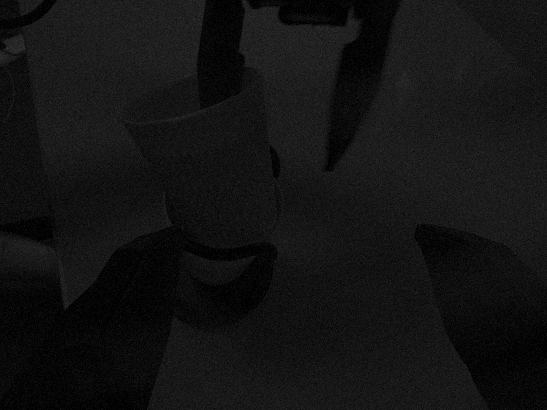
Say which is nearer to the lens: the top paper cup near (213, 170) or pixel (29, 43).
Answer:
top paper cup near (213, 170)
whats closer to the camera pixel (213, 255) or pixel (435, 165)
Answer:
pixel (213, 255)
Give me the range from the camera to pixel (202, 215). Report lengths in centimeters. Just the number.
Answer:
18
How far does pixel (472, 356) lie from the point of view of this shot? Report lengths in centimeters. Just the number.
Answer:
8
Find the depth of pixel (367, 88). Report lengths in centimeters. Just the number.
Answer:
13
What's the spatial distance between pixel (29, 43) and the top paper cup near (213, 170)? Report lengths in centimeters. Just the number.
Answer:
39
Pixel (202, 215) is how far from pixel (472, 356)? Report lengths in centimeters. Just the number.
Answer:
13
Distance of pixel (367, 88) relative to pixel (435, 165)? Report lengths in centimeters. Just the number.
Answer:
34
